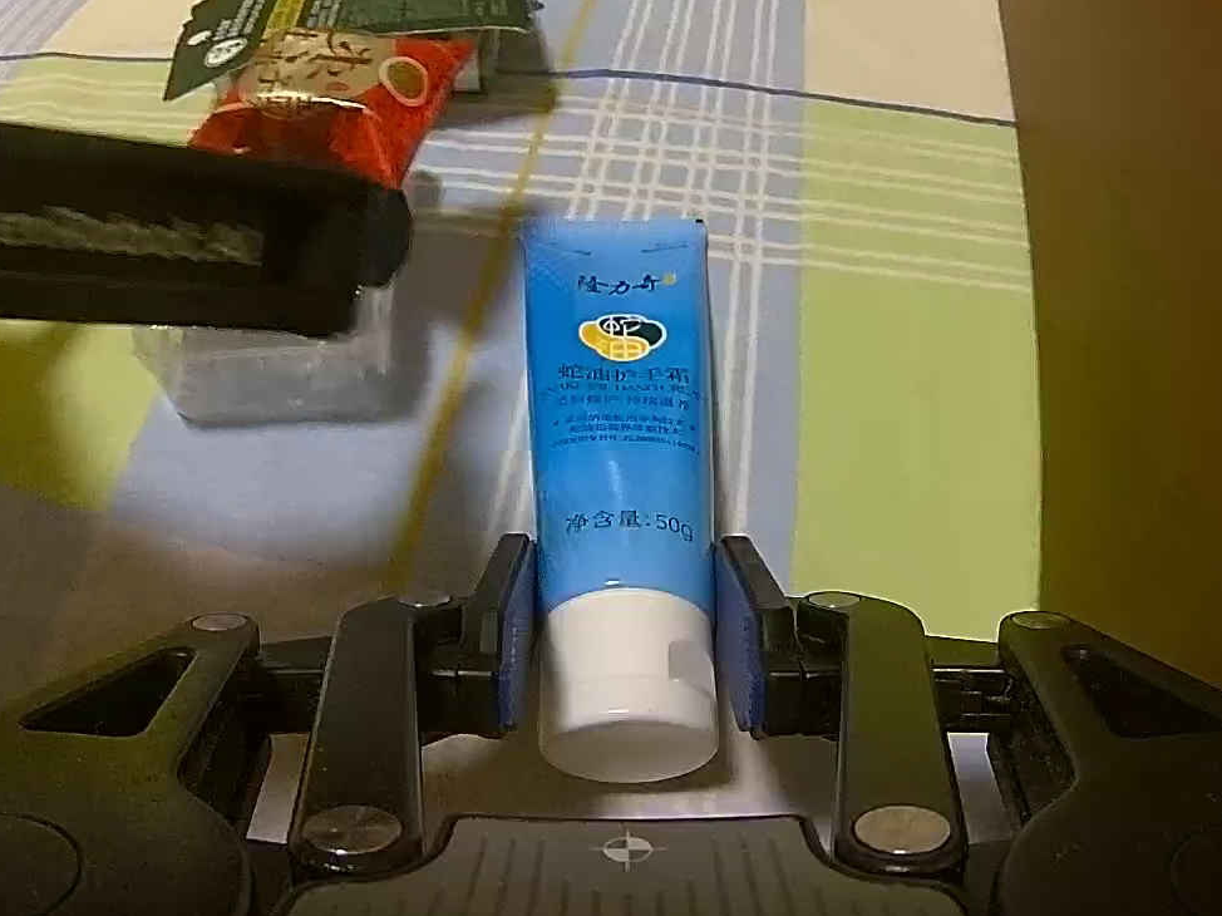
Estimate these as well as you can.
I'm about to grab the blue hand-cream tube seen at <611, 290>. How wide is it, in millimetres? I'd estimate 27 millimeters.
Depth to the blue hand-cream tube seen at <611, 290>, please. Measure in millimetres. It's roughly 187 millimeters from the lens.
